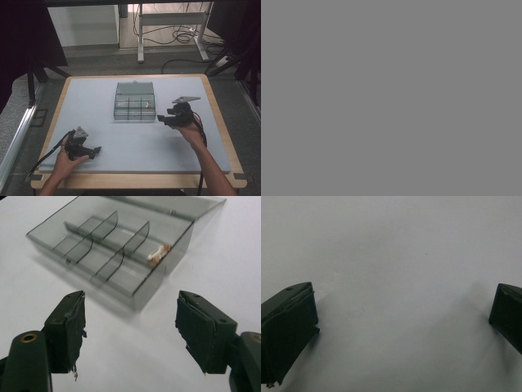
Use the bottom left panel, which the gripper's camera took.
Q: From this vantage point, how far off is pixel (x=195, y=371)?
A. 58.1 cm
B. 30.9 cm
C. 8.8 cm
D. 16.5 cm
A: D. 16.5 cm
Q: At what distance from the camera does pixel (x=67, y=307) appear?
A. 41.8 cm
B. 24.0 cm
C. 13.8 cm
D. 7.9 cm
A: D. 7.9 cm
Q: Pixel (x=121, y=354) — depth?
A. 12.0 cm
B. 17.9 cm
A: B. 17.9 cm
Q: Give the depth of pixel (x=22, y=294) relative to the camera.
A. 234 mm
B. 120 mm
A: A. 234 mm
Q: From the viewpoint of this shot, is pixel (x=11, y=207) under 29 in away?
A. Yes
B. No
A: A. Yes
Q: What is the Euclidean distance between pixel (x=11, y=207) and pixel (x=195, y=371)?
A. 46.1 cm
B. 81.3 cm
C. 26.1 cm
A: A. 46.1 cm
